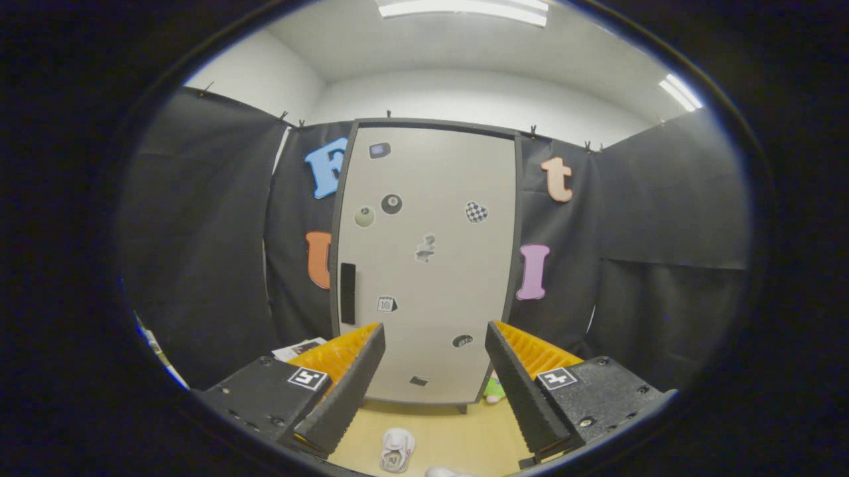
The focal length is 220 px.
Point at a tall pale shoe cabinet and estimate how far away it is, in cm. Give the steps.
Position in the image: (431, 265)
Edge pixels: (336, 255), (511, 270)
Apparent span = √((511 − 336)² + (270 − 255)²) = 176 px
Actual span ≈ 33.9 cm
Depth = focal length × actual span ÷ apparent span = 220 × 33.9 ÷ 176 = 42.4 cm
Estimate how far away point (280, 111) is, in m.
0.851
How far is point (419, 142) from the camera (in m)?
0.390
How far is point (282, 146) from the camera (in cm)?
96.2
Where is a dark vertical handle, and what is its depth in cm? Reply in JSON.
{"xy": [347, 293], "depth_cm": 38.4}
